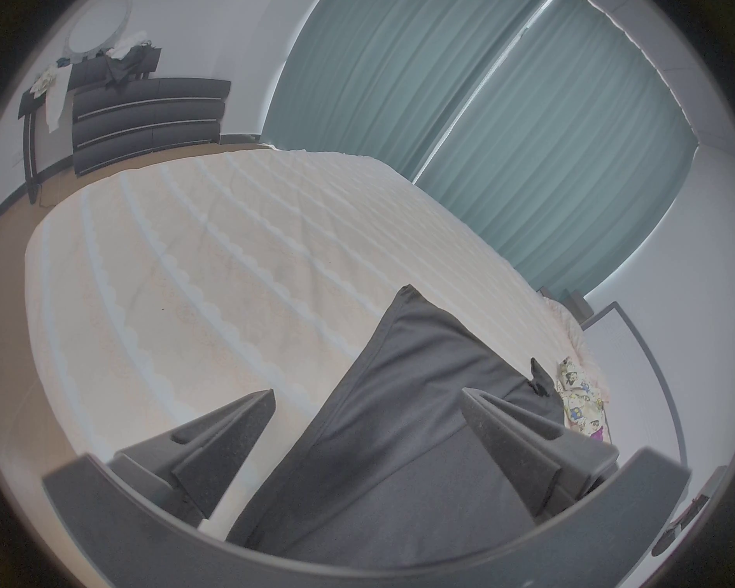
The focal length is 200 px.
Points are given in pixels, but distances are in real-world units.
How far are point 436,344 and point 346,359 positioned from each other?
5.81 inches

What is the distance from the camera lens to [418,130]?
46.19 inches

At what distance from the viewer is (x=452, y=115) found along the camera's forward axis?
3.378 feet

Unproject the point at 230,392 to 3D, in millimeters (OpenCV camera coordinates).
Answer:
(-113, 81, 137)

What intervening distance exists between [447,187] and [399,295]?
137.7 centimetres

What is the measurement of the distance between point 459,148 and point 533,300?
1103 mm

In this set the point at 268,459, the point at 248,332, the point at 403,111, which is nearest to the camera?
the point at 268,459

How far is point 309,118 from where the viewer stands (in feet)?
4.365

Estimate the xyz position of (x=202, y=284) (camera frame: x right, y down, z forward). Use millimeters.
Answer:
(-175, -11, 178)

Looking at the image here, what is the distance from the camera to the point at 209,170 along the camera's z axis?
0.961 feet

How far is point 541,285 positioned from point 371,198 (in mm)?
1734

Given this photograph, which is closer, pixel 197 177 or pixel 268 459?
pixel 268 459

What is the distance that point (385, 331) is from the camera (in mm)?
258

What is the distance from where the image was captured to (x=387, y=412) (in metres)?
0.190

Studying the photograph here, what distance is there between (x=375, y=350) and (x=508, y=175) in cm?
158.7

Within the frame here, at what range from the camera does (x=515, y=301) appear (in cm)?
69.7

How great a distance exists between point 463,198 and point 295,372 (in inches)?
62.32

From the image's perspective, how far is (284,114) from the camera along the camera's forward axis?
1354 mm

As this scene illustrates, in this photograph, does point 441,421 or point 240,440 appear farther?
point 441,421

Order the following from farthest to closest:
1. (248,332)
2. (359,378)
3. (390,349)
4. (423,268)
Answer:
(423,268), (390,349), (359,378), (248,332)

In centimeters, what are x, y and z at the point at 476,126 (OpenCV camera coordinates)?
(73.8, -112.6, 101.5)

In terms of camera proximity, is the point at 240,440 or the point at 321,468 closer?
the point at 240,440

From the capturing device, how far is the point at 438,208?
0.981m
